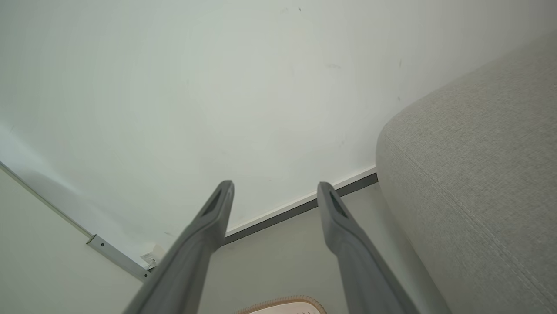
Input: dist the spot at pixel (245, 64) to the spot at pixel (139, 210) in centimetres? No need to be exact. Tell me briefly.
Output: Looks like 73 cm.
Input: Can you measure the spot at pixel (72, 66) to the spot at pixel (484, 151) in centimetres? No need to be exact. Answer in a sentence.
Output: It comes to 95 cm.
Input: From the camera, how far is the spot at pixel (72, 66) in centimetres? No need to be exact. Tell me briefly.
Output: Maybe 58 cm.
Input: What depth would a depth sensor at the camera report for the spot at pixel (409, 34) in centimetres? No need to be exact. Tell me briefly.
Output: About 53 cm from the camera.
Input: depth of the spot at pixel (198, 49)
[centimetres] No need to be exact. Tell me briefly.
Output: 56 cm, roughly.
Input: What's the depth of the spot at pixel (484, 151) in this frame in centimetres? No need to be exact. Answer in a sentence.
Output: The depth is 23 cm.
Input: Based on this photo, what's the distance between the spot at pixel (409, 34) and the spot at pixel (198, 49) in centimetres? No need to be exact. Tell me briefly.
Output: Somewhere around 55 cm.
